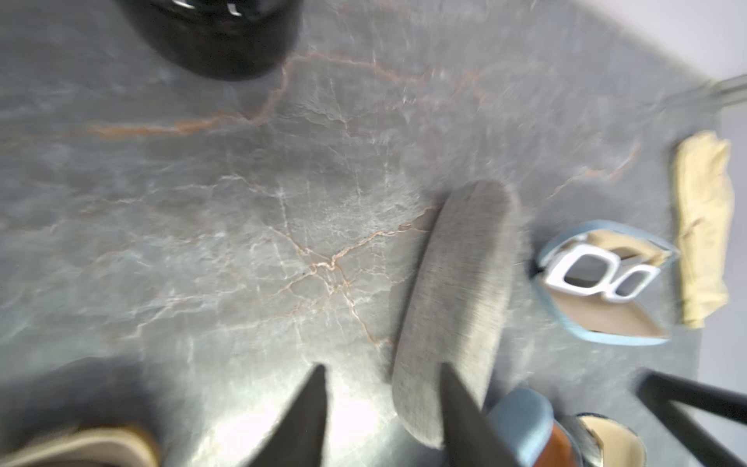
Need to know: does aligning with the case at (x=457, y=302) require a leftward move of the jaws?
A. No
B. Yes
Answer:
A. No
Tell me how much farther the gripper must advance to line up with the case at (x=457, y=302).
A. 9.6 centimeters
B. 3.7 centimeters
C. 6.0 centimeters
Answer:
C. 6.0 centimeters
